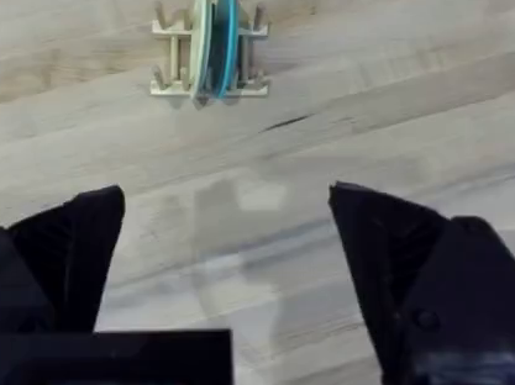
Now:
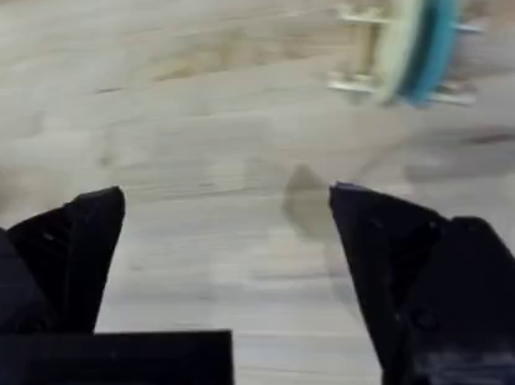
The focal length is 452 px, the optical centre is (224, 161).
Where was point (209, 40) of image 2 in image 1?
[27, 63]
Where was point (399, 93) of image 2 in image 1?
[209, 93]
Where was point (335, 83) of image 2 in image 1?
[156, 90]
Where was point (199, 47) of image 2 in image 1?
[17, 71]
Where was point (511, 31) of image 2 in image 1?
[290, 34]
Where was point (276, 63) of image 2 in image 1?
[97, 79]
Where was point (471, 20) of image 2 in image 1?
[259, 26]
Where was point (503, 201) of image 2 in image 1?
[308, 173]
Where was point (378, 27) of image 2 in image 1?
[185, 39]
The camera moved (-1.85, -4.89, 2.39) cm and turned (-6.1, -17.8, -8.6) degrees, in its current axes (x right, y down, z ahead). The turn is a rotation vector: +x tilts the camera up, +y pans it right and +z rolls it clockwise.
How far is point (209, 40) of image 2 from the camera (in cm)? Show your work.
In image 1: (27, 63)
Lens distortion: small
With the camera's turn undone = (27, 63) rotated by (6.1, 17.8, 8.6) degrees = (194, 3)
Disparity in y = 3 - 40 = -37 px
Pixels from centre = 3 - 161 = -158 px
Depth = (focal length * move down - pixels from centre * move ahead) / disparity = (452 * (-4.89) - (-158) * 2.39) / (-37) = (-2210.28 - (-377.62)) / (-37) = -1832.66 / (-37) = 49.5 cm
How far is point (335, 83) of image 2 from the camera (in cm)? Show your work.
In image 1: (156, 90)
Lens distortion: small
With the camera's turn undone = (156, 90) rotated by (6.1, 17.8, 8.6) degrees = (313, 40)
Disparity in y = 40 - 83 = -43 px
Pixels from centre = 40 - 161 = -121 px
Depth = (focal length * move down - pixels from centre * move ahead) / disparity = (452 * (-4.89) - (-121) * 2.39) / (-43) = (-2210.28 - (-289.19)) / (-43) = -1921.09 / (-43) = 44.7 cm
